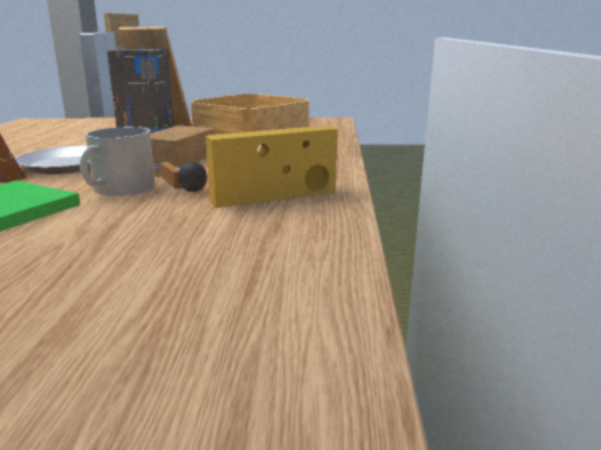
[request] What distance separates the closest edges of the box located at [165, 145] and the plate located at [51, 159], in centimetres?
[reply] Approximately 4.2 cm.
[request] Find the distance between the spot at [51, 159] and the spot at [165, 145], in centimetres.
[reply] Approximately 21.8 cm.
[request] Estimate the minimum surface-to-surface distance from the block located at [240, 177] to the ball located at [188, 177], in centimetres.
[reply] Approximately 3.5 cm.
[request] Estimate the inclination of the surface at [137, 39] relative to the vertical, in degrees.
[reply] Approximately 23 degrees.
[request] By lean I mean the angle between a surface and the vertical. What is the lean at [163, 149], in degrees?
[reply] Approximately 0 degrees.
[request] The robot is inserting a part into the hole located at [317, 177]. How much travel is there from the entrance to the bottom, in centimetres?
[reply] Approximately 1.8 cm.
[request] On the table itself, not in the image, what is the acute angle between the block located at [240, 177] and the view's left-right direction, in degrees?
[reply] Approximately 24 degrees.
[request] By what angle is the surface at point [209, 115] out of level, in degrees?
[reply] Approximately 90 degrees.
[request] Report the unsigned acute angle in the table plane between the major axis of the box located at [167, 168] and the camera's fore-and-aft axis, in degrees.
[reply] Approximately 29 degrees.
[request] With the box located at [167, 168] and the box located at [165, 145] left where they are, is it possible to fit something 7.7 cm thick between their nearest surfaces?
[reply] No.
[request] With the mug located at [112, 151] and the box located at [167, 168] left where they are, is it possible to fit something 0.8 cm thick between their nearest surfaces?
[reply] Yes.
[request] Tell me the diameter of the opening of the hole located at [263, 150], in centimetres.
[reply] Approximately 1.5 cm.
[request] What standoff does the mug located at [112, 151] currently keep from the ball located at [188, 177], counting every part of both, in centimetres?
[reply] Approximately 4.1 cm.
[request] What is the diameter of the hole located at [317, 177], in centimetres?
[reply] Approximately 3.5 cm.
